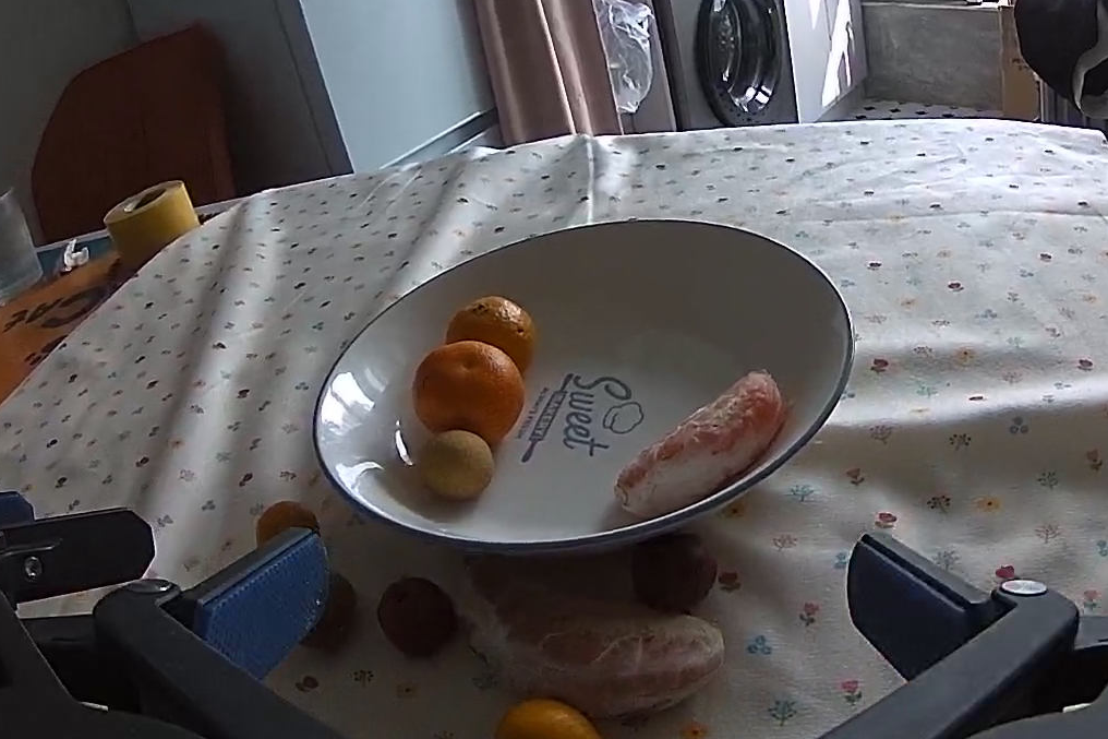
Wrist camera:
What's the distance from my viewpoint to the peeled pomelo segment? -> 21.6 cm
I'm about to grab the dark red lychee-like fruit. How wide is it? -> 2.7 cm
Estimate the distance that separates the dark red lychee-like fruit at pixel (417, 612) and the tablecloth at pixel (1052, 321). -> 28.6 cm
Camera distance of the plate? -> 29.8 cm
